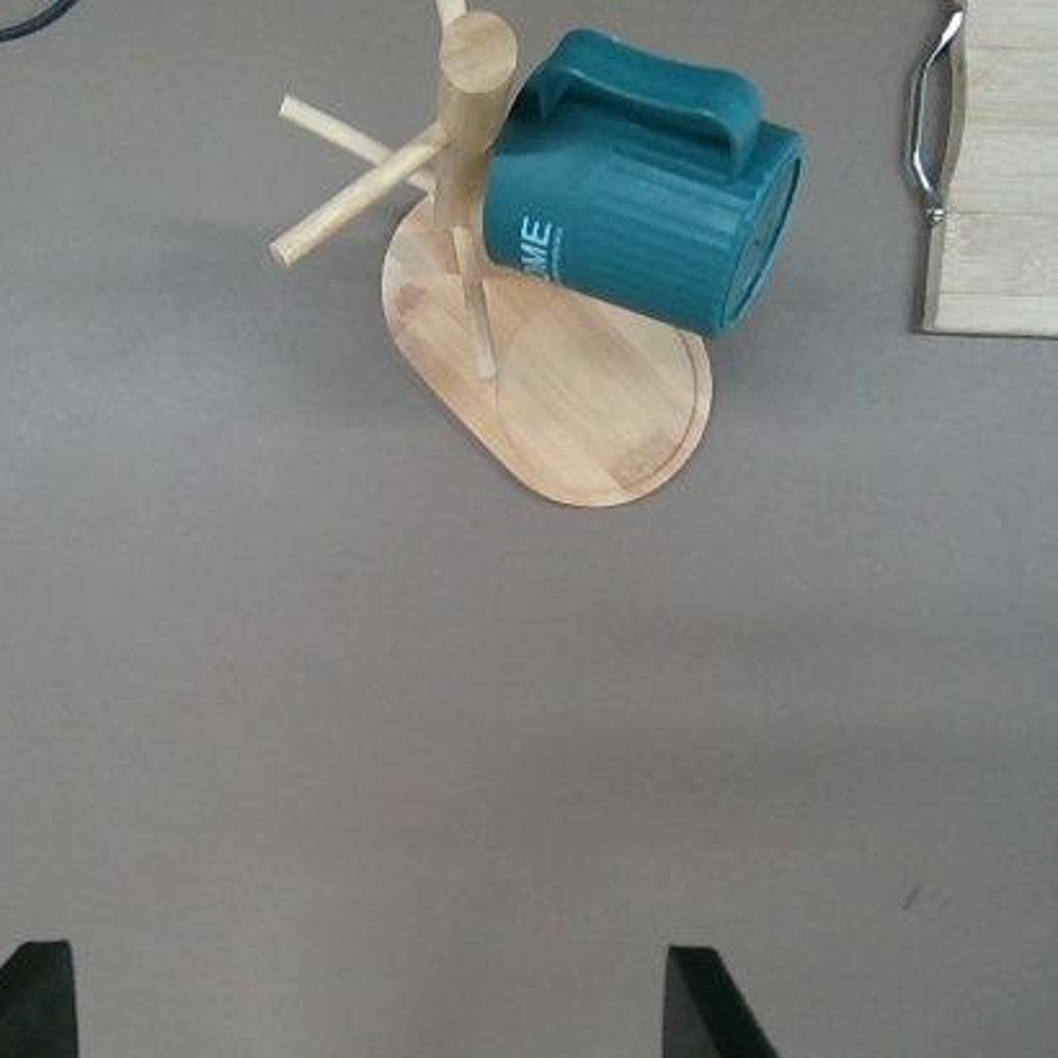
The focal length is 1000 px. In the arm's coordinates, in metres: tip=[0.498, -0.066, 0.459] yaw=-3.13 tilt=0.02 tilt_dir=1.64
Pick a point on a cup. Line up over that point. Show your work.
Cup: at (646, 192)
Where the gripper would land: (414, 645)
Offset right in the picture ~ 0.088 m
Offset up in the picture ~ 0.189 m
Picture right, in the arm's axes = (cos(yaw), sin(yaw)) = (cos(-3.13), sin(-3.13)) = (-1.000, -0.012)
Picture up, in the arm's axes = (-sin(yaw), cos(yaw)) = (0.012, -1.000)
Move = offset right * picture right + offset up * picture up = 0.088 * (-1.000, -0.012) + 0.189 * (0.012, -1.000) = (-0.086, -0.190) m
Target = tip + move = (0.498, -0.066) + (-0.086, -0.190) = (0.412, -0.256) m
Distance to move = sqrt((-0.086)**2 + (-0.190)**2) = 0.209 m
Lined up before moving (within 0.02 m)? 0.209 >= 0.02, so no
